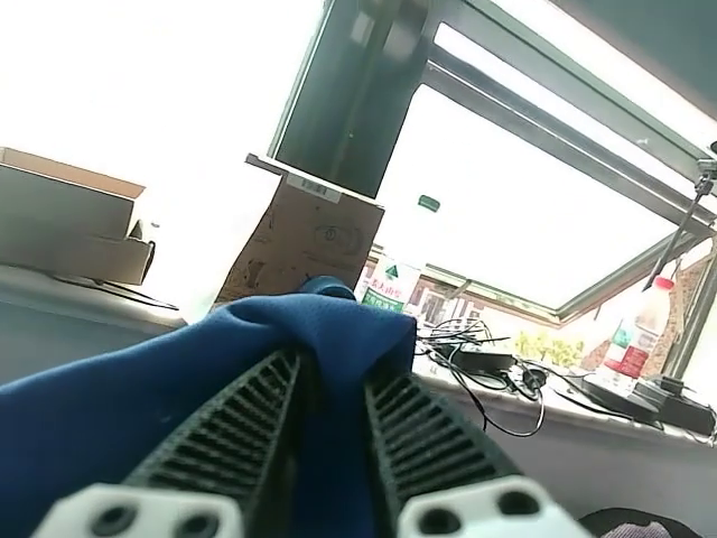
Q: The point at (518, 323) — depth?
A: 1.313 metres
Q: Which would the camera see as farther away: the point at (315, 82) or the point at (454, 128)?
A: The point at (454, 128)
Q: I'd like the distance from the camera to the point at (598, 70).
A: 0.967 metres
Q: Which is closest to the camera between the point at (35, 269) and the point at (667, 182)?
A: The point at (35, 269)
Q: Can you tell how far the point at (517, 178) is from the camera?
A: 1.115 metres
Q: Please determine how far apart the point at (35, 269) and the point at (517, 178) are.
A: 0.925 metres
Q: Tell me the distance between the point at (667, 182) and the point at (598, 70).
A: 0.394 metres
